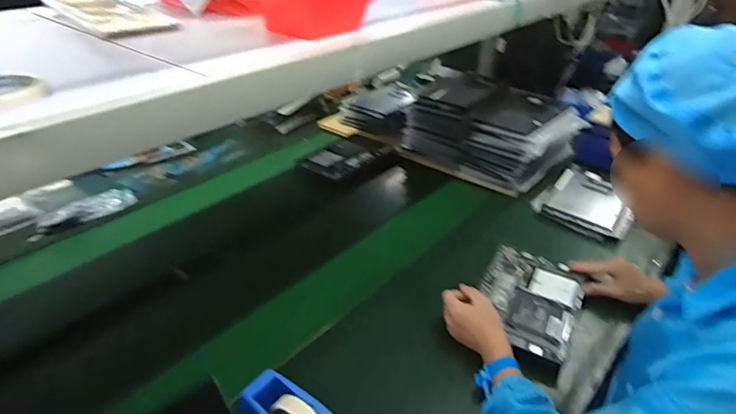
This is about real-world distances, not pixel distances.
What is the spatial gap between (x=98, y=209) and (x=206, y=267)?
1.319ft

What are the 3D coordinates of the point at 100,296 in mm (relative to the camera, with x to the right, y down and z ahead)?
(-504, 168, 867)

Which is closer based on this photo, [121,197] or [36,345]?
[36,345]

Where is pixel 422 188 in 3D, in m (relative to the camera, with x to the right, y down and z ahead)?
(0.156, -0.053, 1.314)

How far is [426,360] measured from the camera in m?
0.945

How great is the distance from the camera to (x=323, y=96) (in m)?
1.683

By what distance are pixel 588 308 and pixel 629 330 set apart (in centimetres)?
10.2

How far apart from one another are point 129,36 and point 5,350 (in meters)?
0.574

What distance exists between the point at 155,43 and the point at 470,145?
32.10 inches

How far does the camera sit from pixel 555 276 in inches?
34.83

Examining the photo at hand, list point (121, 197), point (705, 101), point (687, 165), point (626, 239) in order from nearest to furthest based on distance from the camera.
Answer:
point (705, 101), point (687, 165), point (626, 239), point (121, 197)

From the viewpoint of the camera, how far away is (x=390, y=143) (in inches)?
54.98

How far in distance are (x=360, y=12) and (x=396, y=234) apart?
1.681 feet

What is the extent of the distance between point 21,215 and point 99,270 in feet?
1.264

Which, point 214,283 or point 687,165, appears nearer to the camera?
point 687,165

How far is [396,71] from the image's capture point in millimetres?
1940

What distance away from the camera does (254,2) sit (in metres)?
0.786

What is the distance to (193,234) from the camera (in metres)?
1.006

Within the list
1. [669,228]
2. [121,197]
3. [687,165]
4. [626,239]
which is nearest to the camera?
[687,165]

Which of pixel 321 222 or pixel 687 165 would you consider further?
pixel 321 222

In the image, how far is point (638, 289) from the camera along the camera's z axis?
33.60 inches

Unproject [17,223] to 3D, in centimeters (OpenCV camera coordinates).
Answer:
(-83.2, 4.0, 109.4)

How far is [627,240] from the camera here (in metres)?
1.043
